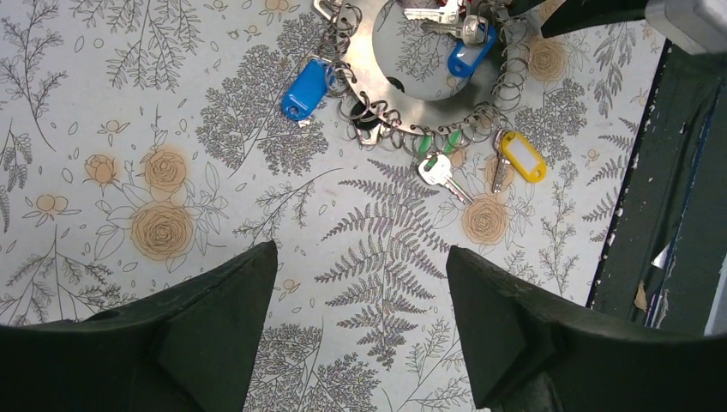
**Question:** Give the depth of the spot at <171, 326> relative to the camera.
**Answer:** About 7.3 cm.

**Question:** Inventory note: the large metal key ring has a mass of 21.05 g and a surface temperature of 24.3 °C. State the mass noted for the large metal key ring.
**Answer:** The large metal key ring's noted mass is 21.05 g.

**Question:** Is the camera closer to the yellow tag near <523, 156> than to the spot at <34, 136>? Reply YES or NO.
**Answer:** NO.

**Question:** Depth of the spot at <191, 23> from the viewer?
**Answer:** About 25.4 cm.

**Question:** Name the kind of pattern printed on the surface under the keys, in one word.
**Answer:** Floral

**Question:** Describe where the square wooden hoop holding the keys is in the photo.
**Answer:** The hoop holding the keys is round and metal, not square and wooden, and it's at the top of the photo.

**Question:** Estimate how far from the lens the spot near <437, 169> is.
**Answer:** About 27.5 cm.

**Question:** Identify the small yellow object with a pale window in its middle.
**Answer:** A plastic key tag

